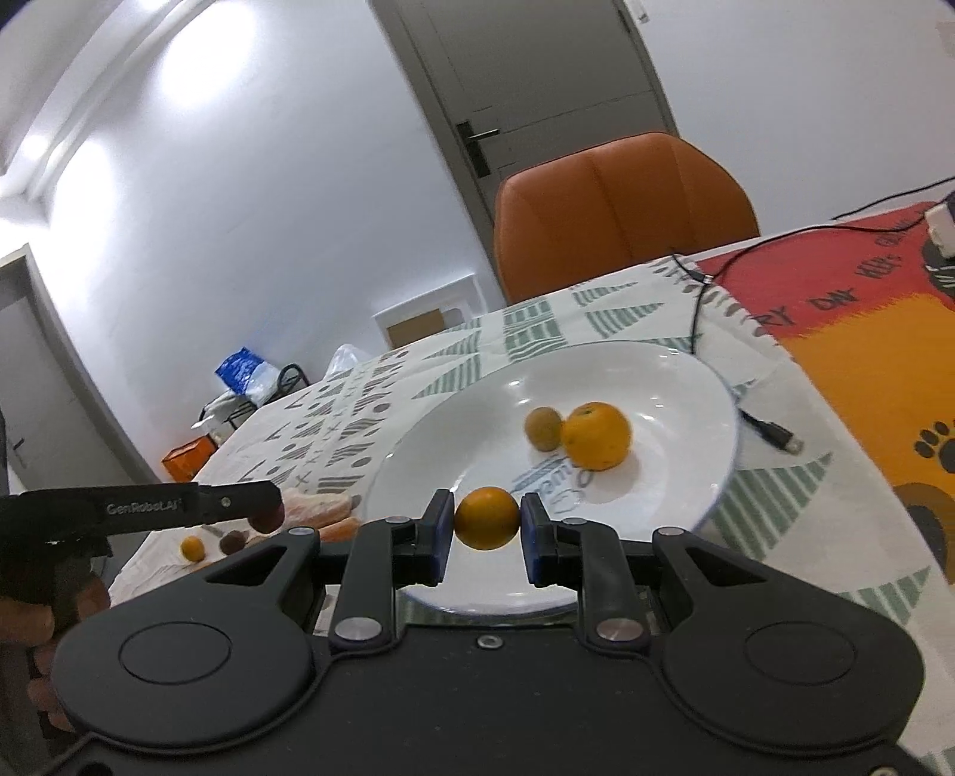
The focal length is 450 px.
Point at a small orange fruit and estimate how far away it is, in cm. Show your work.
Location: (595, 434)
Opposite edges: (564, 447), (630, 425)
Size in the image = sqrt((630 - 564)^2 + (447 - 425)^2) = 70 px
Physical size: about 3.7 cm
Depth = focal length * physical size / size in the image = 450 * 3.7 / 70 = 23.8 cm
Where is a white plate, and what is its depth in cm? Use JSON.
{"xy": [469, 443], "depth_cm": 29.7}
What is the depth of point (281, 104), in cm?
139.3
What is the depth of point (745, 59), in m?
0.743
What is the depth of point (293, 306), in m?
1.830
